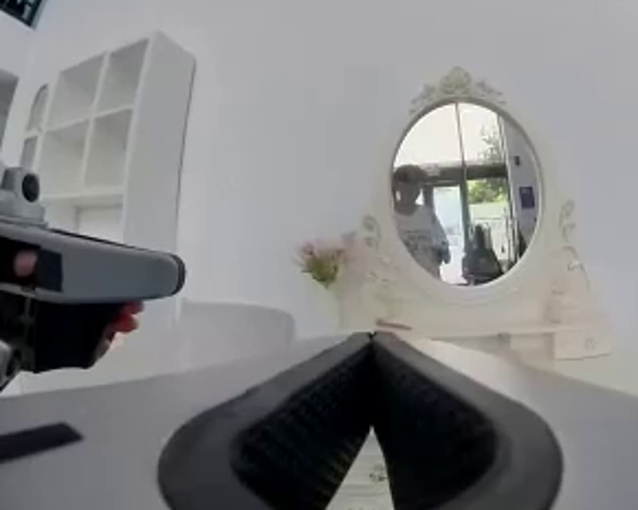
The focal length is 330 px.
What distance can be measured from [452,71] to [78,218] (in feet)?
5.77

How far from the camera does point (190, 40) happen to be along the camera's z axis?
1322mm

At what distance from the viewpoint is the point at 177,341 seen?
1.26 m

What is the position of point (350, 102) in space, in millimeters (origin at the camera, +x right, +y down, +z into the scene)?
(98, -509, 1027)

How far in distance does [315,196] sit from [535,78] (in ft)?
2.69

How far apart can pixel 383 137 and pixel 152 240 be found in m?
0.92

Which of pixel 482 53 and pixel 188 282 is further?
pixel 188 282

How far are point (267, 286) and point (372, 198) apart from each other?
1.513ft

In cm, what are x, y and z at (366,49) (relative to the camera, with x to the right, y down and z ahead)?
(15.1, -71.3, 100.2)

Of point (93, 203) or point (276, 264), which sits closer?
point (276, 264)

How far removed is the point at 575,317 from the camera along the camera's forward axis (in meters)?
0.78

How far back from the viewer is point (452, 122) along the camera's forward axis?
3.059ft

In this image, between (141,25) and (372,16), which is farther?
(141,25)

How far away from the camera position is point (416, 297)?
0.96 metres

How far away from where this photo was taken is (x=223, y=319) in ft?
3.96

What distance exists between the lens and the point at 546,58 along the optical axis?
2.557 ft

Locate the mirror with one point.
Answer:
[465,187]

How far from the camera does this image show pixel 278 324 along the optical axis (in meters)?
1.12
